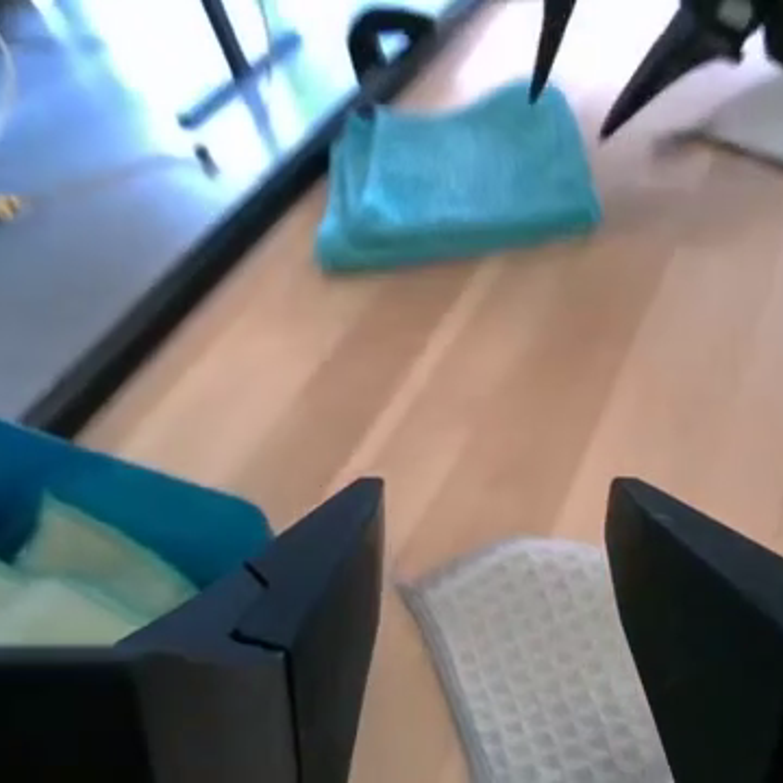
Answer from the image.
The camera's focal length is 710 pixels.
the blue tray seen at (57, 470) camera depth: 26.9 cm.
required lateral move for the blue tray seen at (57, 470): Left.
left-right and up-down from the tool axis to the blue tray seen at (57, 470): Left 15.5 cm, down 6.2 cm.
